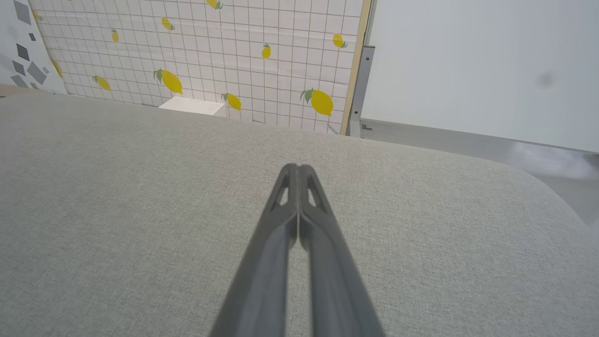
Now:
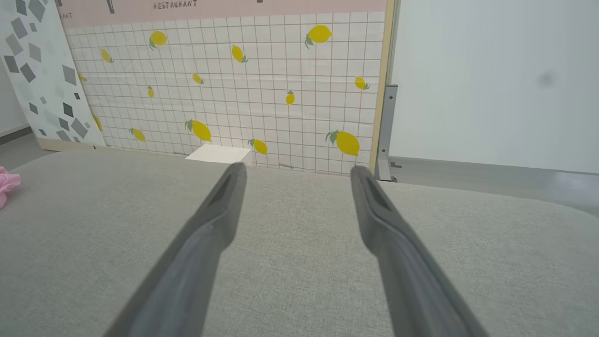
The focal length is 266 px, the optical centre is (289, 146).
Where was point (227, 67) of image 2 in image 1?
[200, 13]
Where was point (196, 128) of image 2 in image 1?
[166, 78]
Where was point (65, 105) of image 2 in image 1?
[19, 46]
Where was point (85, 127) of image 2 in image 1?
[43, 72]
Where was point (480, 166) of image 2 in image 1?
[442, 131]
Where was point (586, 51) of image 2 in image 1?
[553, 26]
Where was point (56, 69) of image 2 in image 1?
[7, 4]
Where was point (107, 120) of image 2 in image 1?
[68, 65]
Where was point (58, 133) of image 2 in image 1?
[13, 78]
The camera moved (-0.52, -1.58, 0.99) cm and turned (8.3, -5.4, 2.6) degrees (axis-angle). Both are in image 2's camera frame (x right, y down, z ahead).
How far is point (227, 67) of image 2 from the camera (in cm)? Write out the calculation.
In image 1: (200, 13)
Lens distortion: small
Without the rotation = (200, 13) rotated by (-8.3, 5.4, -2.6) degrees = (227, 64)
Disparity in y = 64 - 67 = -3 px, too small to triangulate
Depth by eye ≈ 90.6 cm
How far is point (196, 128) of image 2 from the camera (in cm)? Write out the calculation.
In image 1: (166, 78)
Lens distortion: small
Without the rotation = (166, 78) rotated by (-8.3, 5.4, -2.6) degrees = (196, 124)
Disparity in y = 124 - 128 = -4 px, too small to triangulate
Depth by eye ≈ 105.5 cm
